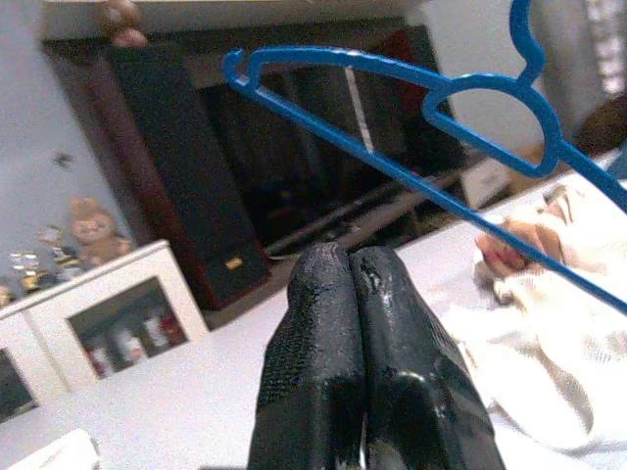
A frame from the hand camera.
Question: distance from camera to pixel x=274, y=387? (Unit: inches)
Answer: From the viewpoint of this photo, pixel x=274, y=387 is 2.4in away.

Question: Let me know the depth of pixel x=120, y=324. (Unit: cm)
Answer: The depth of pixel x=120, y=324 is 102.7cm.

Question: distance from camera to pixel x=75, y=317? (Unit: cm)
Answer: The range from the camera to pixel x=75, y=317 is 94.5cm.

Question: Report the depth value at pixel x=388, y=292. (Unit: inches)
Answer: Measured from the camera, pixel x=388, y=292 is 2.9in away.

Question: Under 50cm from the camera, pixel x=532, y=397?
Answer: Yes.

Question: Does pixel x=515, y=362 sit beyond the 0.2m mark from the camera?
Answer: Yes.

